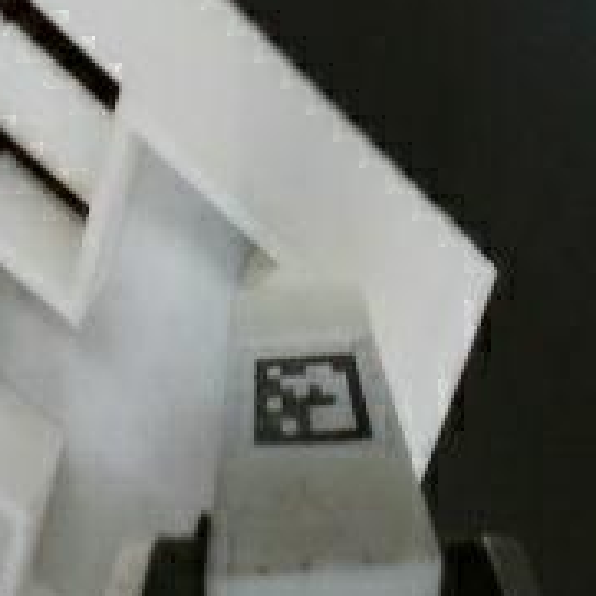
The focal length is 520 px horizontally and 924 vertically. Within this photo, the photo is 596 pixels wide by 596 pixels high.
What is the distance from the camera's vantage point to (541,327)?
0.165 meters

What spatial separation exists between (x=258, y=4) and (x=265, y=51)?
0.028 m

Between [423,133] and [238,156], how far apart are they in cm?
5.9

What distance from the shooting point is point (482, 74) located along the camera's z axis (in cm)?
15.1

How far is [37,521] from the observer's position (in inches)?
6.06

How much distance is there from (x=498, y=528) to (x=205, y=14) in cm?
13.2

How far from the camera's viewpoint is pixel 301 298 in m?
0.128

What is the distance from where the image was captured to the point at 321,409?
8.4cm

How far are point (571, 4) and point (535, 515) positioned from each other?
91 mm

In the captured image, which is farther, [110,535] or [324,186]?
[110,535]

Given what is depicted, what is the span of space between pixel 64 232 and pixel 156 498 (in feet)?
0.183

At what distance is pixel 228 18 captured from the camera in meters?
0.118

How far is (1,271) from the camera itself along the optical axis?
0.152m

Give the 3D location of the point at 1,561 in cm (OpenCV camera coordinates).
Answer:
(-8.7, 4.3, 15.1)

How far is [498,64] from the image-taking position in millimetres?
151

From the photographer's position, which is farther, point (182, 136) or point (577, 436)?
point (577, 436)

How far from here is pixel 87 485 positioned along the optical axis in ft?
0.540

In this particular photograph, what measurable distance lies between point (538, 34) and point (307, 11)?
0.066 metres

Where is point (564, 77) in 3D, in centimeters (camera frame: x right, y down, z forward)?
(7.7, -3.6, 15.2)

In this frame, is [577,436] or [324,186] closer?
[324,186]

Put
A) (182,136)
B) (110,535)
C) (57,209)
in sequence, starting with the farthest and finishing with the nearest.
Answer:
1. (110,535)
2. (57,209)
3. (182,136)

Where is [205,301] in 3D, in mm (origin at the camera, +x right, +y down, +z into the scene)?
(-28, 1, 157)

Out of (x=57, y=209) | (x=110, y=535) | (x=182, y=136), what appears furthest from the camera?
(x=110, y=535)
